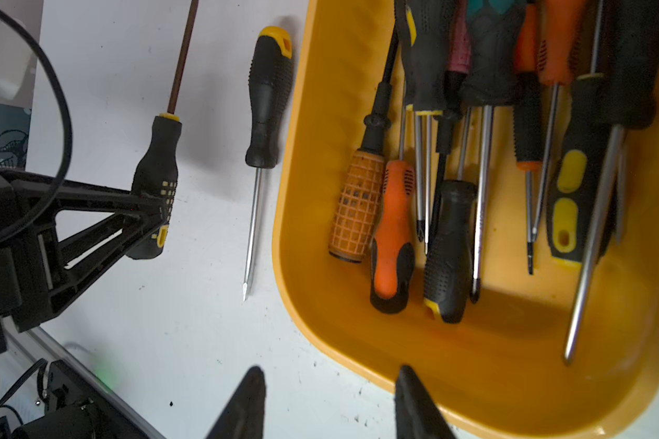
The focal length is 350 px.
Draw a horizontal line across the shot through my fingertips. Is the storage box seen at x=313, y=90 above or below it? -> In the shot, the storage box seen at x=313, y=90 is above the fingertips.
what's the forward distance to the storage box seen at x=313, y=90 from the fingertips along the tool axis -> Looks like 13.2 cm.
